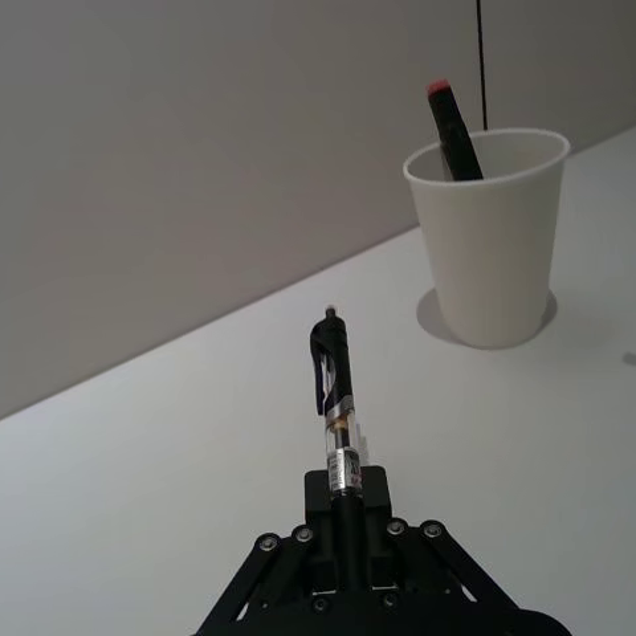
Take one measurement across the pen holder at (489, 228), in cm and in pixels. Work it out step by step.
True size ≈ 12.7 cm
Edge pixels: (480, 133), (532, 334)
Apparent size = √((532 − 480)² + (334 − 133)²) = 208 px
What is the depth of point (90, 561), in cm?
24.6
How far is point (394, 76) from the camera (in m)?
0.42
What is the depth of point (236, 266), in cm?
41.0
